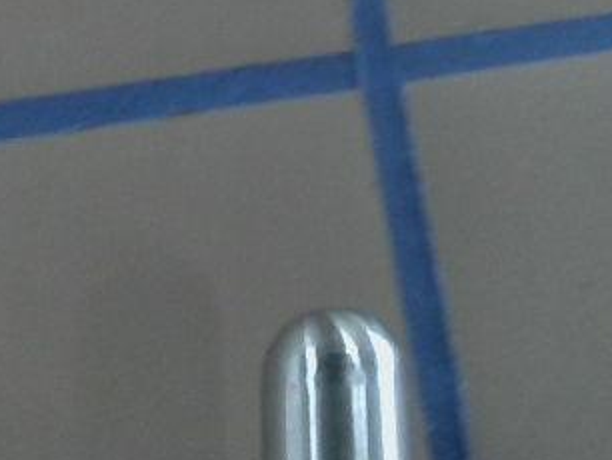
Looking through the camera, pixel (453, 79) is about 22.3 cm away.
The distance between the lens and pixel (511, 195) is 21.8 cm.
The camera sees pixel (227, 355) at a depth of 20.6 cm.
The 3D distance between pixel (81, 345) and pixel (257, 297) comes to 4.0 cm.
